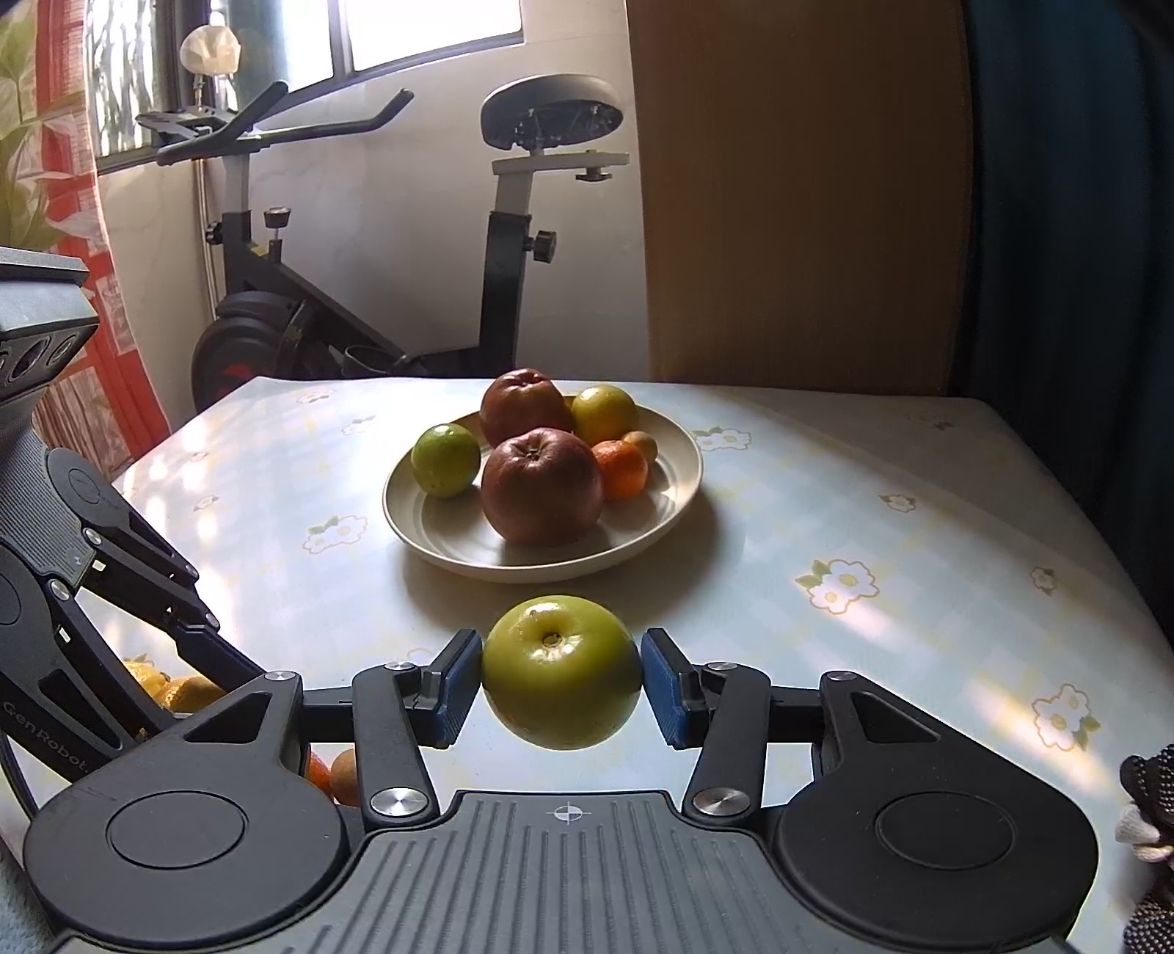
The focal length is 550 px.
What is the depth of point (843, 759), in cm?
6.2
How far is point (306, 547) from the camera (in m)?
0.332
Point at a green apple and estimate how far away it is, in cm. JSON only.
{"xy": [562, 672], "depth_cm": 12.5}
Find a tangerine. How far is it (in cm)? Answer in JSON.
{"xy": [622, 467], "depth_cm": 31.5}
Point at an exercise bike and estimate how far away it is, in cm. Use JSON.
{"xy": [321, 307], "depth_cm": 90.5}
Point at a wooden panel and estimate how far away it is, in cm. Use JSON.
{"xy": [800, 191], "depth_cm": 38.3}
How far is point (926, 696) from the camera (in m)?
0.196
